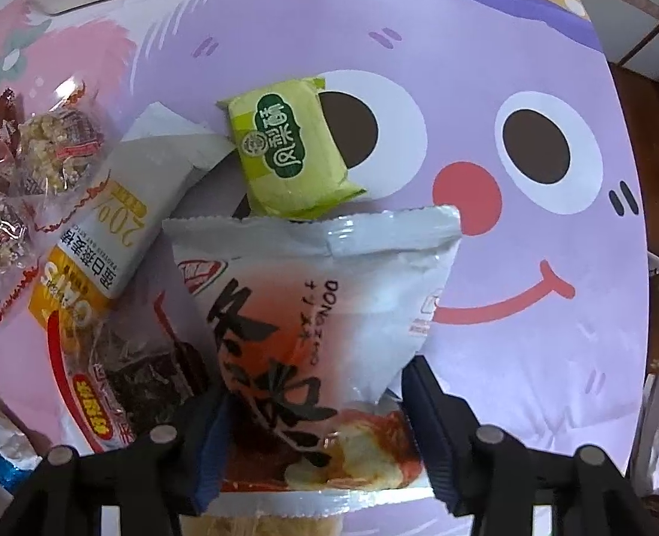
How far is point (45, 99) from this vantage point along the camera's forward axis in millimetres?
161

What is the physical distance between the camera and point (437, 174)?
151 millimetres

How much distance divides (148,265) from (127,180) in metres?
0.039

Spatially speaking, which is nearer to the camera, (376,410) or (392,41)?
(376,410)

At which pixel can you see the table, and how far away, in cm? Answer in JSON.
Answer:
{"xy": [534, 54], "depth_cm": 15.8}

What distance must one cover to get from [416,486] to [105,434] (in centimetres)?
12.9

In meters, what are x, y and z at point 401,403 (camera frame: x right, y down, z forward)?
(0.022, 0.041, 0.104)

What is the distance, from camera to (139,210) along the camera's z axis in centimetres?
13.2

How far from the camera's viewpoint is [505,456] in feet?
0.220

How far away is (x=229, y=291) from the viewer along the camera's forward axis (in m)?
0.096

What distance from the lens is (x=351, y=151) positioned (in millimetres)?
153

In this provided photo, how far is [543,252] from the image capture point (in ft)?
0.483

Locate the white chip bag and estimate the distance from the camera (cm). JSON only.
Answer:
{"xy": [318, 317], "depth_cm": 9.3}

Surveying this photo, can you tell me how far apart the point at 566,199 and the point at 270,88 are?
0.146m

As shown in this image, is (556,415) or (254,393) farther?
(556,415)

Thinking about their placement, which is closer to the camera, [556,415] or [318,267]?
[318,267]

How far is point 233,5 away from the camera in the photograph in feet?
0.534

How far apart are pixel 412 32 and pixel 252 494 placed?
0.707 ft

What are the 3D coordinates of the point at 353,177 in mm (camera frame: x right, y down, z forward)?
(10, -38, 152)
